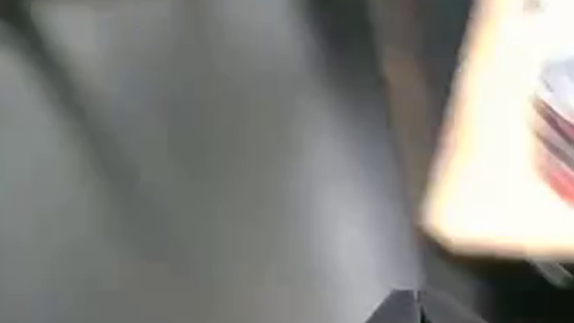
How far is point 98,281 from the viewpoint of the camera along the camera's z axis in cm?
29.2

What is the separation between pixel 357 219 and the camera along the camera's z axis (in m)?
0.252

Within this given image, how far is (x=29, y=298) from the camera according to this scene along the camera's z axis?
30.3 centimetres

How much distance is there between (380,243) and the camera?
23.8cm

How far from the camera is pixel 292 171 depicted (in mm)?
288

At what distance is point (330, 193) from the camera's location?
0.882 feet

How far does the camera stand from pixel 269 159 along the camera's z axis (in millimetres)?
300

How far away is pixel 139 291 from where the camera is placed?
0.277 meters
